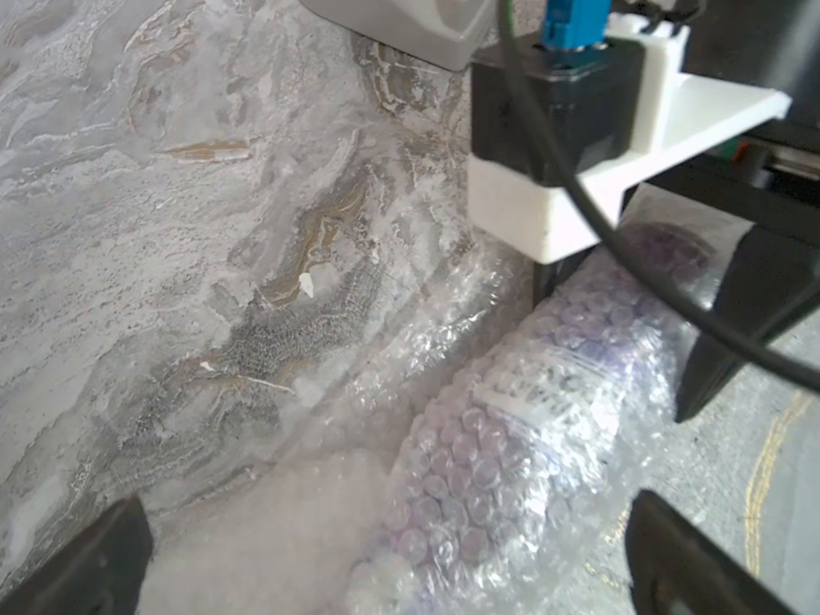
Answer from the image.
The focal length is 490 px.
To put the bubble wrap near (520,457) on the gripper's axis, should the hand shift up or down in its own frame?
down
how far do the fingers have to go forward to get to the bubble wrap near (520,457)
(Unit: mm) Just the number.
60
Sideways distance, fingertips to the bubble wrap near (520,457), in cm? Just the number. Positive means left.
-4.8
